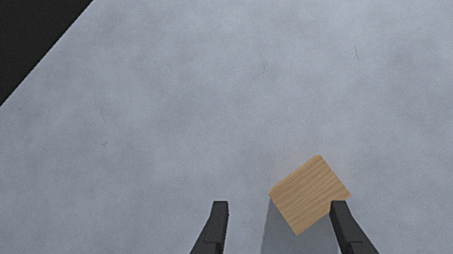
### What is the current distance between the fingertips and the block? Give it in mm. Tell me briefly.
The block is 54 mm away.

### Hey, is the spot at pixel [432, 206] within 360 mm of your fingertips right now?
yes

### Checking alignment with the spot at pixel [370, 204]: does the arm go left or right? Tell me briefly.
Right, judging by the image.

